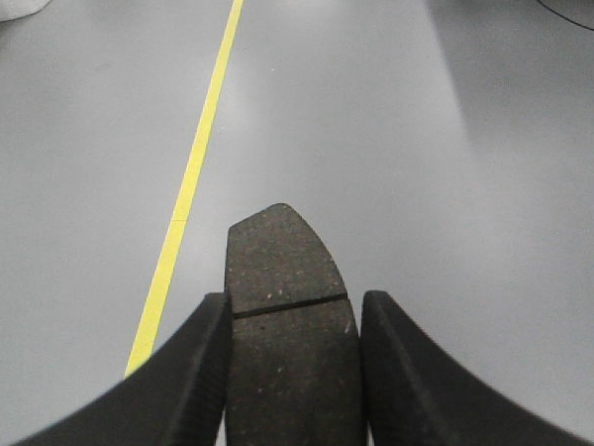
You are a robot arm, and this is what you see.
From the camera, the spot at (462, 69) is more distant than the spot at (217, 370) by 189 centimeters.
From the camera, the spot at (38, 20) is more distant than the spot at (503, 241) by 137 centimeters.
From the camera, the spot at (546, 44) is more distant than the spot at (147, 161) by 30 centimeters.
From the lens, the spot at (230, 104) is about 198 centimeters away.
